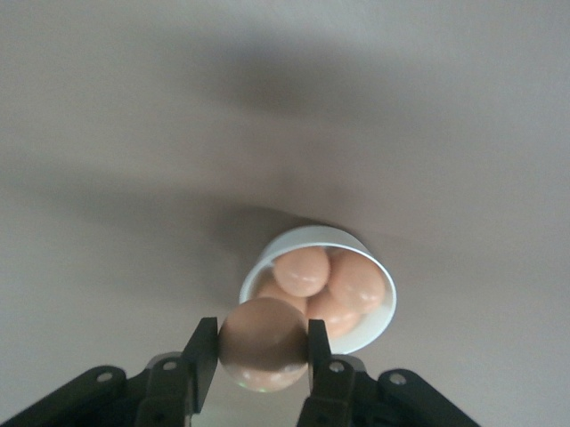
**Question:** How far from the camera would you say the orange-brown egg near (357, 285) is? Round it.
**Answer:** 25 centimeters or so.

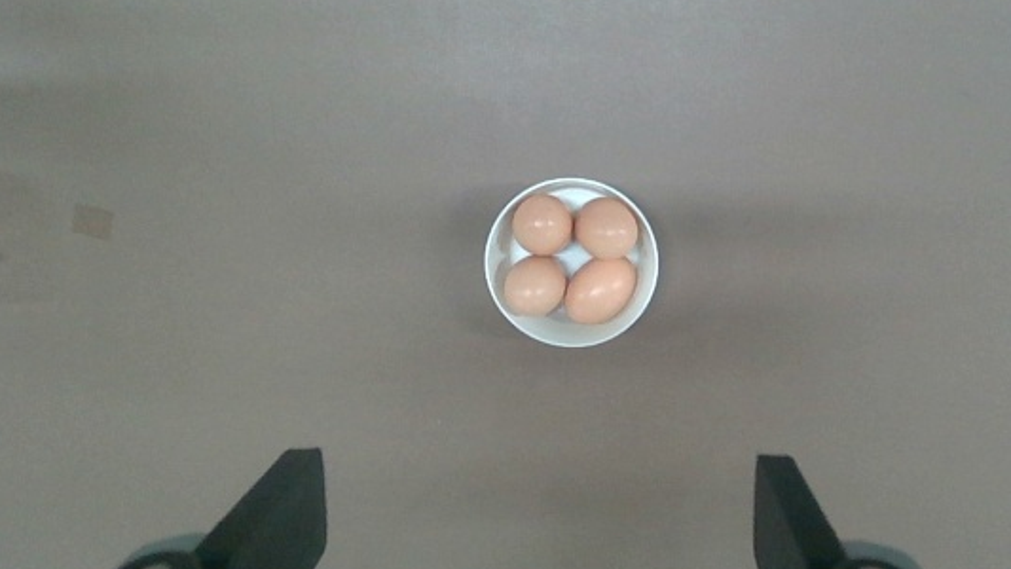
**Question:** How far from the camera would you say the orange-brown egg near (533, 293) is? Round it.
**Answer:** 50 centimeters or so.

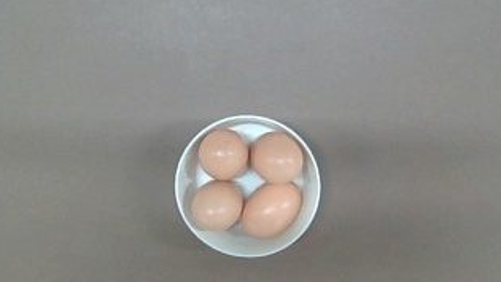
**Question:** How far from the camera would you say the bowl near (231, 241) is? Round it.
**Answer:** 52 centimeters or so.

